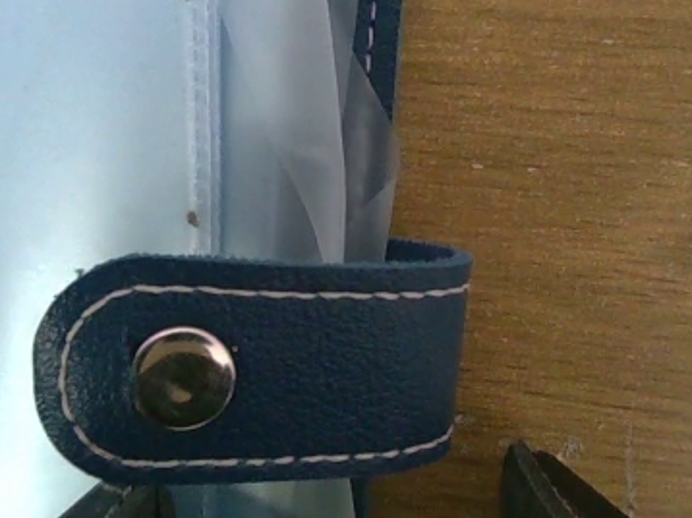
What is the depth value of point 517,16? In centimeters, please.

It's roughly 8.7 cm from the lens.

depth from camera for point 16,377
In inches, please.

The camera is 3.5 in from point 16,377.

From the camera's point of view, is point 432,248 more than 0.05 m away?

Yes

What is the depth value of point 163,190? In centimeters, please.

About 8.2 cm.

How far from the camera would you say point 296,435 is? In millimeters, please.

Approximately 72 mm.

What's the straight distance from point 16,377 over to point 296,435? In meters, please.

Best guess: 0.038 m.

